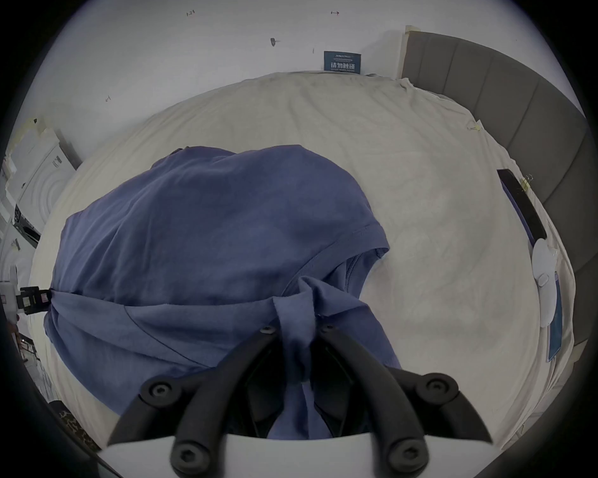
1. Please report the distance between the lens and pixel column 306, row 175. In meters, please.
Close to 0.148 m.
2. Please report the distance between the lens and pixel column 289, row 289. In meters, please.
0.117 m.
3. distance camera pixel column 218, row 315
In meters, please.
Maybe 0.109 m.
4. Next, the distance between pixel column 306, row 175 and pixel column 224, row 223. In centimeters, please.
roughly 8.0 cm
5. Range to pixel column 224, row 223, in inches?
The camera is 5.5 in from pixel column 224, row 223.
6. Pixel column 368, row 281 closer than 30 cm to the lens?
Yes.
